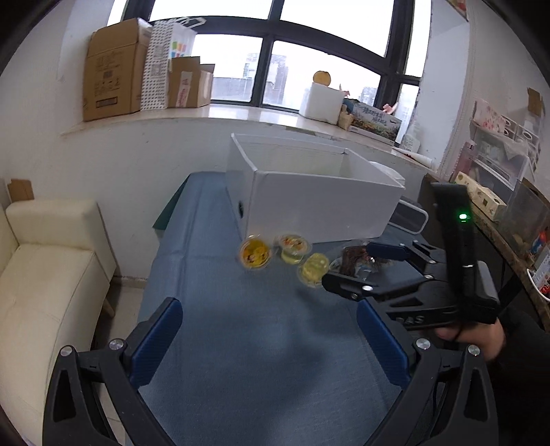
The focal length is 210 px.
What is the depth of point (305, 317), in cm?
23.2
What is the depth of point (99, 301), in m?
0.553
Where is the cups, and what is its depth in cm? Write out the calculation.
Position in the image: (255, 254)
Edge pixels: (244, 267), (264, 241)
Span in pixels = sqrt((264 - 244)^2 + (267 - 241)^2) = 33 px
Physical span ≈ 4.2 cm
Depth = focal length * physical span / span in pixels = 210 * 4.2 / 33 = 26.7 cm
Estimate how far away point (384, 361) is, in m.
0.073
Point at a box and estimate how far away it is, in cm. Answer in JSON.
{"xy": [320, 202], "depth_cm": 28.8}
